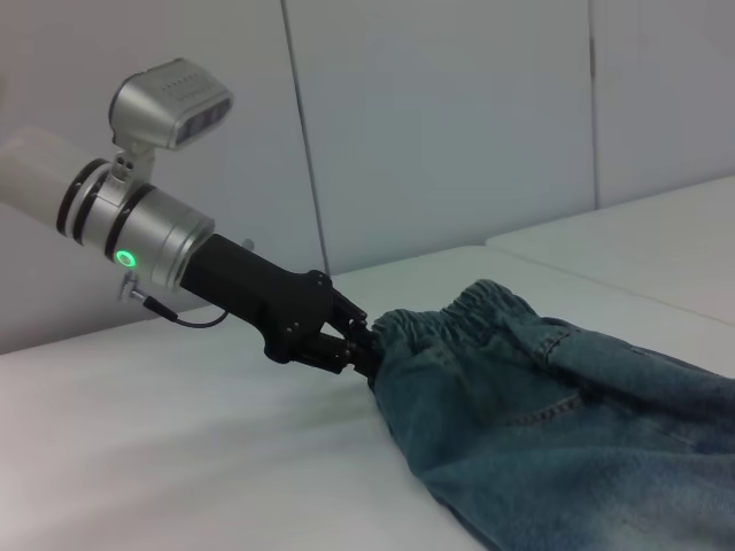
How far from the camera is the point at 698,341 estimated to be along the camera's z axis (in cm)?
49.7

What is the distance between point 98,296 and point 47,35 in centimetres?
25.6

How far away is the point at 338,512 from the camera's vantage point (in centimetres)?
36.0

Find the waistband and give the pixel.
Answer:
(459, 316)

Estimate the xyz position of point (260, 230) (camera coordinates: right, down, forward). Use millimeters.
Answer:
(-126, -51, 761)

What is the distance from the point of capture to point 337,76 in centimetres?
73.4

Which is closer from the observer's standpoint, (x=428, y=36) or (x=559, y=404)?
(x=559, y=404)

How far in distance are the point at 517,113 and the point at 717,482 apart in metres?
0.56

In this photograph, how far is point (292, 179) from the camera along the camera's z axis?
2.476 feet

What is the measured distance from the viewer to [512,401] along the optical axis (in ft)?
1.42

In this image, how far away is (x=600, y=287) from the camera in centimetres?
63.7

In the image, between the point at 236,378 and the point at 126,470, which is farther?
the point at 236,378

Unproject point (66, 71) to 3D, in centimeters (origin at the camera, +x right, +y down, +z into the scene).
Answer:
(-28.7, -19.1, 65.3)

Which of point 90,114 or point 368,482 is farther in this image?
point 90,114

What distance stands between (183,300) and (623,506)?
542 mm

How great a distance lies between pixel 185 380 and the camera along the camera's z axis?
0.56 meters

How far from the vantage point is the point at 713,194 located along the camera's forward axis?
88.4 cm

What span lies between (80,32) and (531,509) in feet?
1.88
